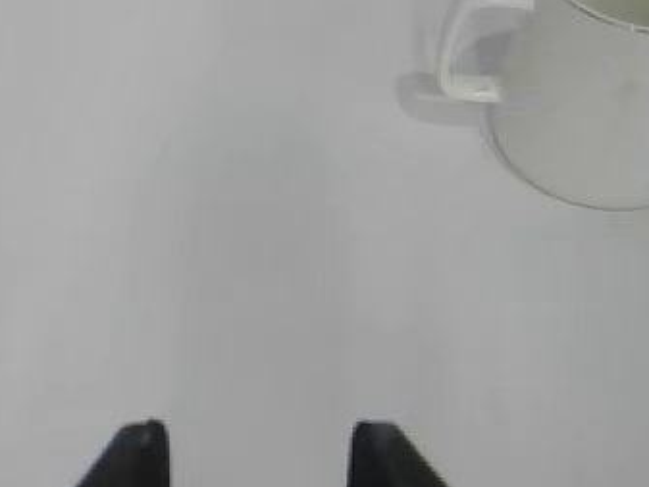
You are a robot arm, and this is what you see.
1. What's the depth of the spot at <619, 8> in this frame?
Its depth is about 0.411m.
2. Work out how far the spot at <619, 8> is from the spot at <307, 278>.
It comes to 0.176m.
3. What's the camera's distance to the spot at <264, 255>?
Estimated at 0.372m.
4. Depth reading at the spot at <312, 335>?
Maybe 0.347m.
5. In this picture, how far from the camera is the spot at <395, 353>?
It's 0.344m away.
